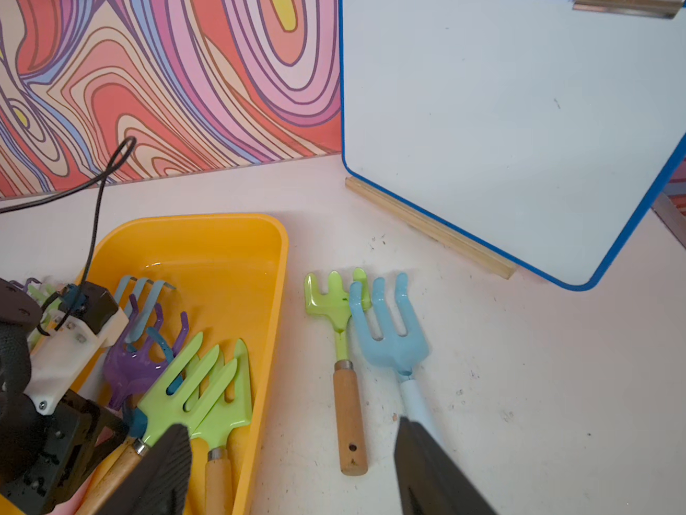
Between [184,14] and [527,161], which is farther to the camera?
[184,14]

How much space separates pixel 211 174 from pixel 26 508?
46.4cm

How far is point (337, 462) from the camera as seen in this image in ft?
1.04

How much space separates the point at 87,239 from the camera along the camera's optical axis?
0.52 meters

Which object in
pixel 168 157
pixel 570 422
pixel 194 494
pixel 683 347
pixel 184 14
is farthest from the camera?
pixel 168 157

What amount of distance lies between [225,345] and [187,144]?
0.37m

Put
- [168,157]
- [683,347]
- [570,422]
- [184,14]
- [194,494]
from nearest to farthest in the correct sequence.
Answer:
1. [194,494]
2. [570,422]
3. [683,347]
4. [184,14]
5. [168,157]

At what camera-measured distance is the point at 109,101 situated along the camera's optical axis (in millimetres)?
521

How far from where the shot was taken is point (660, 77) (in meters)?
0.23

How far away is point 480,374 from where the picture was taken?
0.35m

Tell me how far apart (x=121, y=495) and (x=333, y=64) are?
21.04 inches

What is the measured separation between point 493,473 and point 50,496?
33.9cm

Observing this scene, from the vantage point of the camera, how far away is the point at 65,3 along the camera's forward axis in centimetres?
42.2

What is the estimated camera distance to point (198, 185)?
56.8 centimetres

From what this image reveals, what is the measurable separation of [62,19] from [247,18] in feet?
0.87

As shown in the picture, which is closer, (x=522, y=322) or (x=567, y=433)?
(x=567, y=433)

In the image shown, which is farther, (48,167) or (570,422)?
(48,167)

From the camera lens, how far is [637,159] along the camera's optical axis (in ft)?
0.86

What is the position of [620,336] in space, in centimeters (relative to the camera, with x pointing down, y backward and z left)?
(6.8, -36.8, -25.5)

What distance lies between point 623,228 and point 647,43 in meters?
0.12

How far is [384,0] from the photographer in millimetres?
320

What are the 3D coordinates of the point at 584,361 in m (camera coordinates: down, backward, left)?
(0.087, -0.357, -0.217)

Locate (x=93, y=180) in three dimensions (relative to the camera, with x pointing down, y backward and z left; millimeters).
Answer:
(-137, -607, 477)
